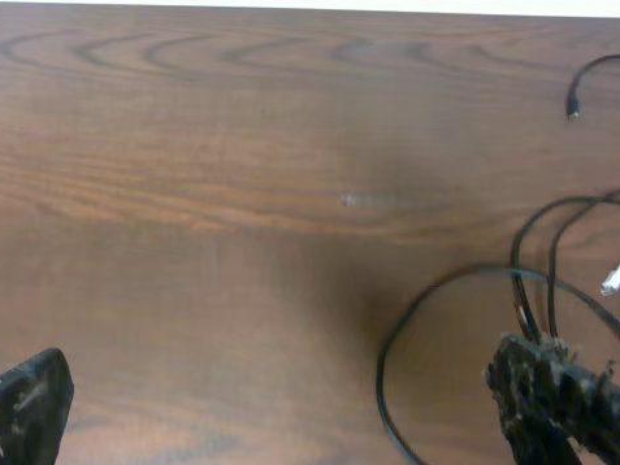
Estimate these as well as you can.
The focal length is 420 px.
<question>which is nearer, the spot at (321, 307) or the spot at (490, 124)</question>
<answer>the spot at (321, 307)</answer>
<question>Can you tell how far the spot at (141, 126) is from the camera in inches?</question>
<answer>18.0 in</answer>
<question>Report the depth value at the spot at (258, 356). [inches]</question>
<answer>13.4 in</answer>
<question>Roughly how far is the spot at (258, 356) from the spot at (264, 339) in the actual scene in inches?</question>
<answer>0.6 in</answer>
